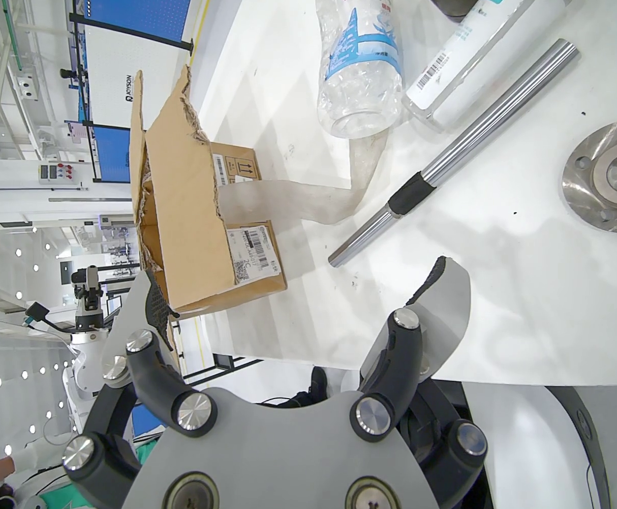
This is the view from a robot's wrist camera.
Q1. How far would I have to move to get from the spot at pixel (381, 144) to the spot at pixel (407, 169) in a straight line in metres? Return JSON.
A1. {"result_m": 0.036}

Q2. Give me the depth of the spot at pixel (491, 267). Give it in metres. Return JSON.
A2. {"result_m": 0.169}

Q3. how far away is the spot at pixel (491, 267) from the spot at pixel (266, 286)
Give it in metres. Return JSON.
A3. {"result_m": 0.261}

